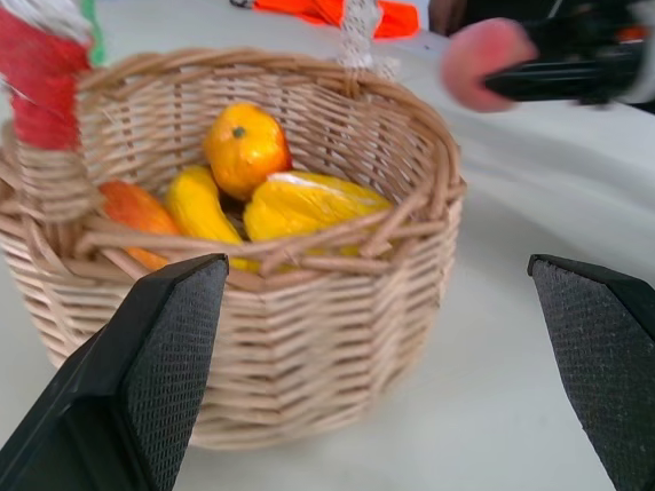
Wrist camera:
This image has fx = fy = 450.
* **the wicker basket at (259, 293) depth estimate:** 13.7 centimetres.
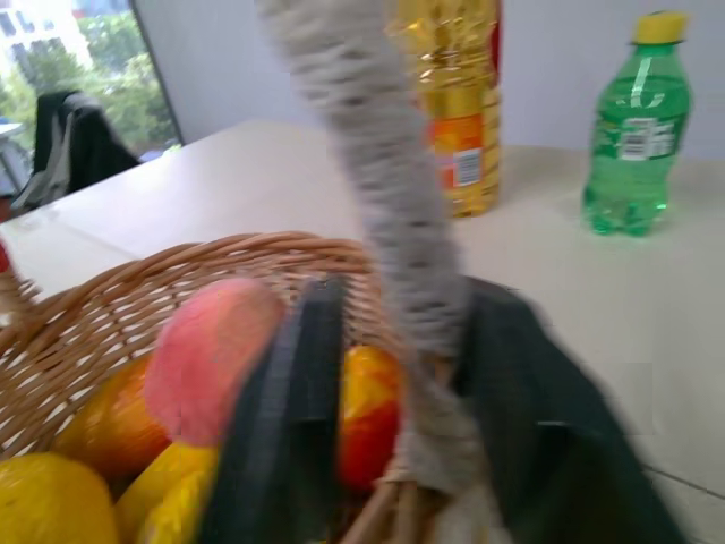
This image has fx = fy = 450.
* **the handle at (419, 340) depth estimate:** 7.7 centimetres.
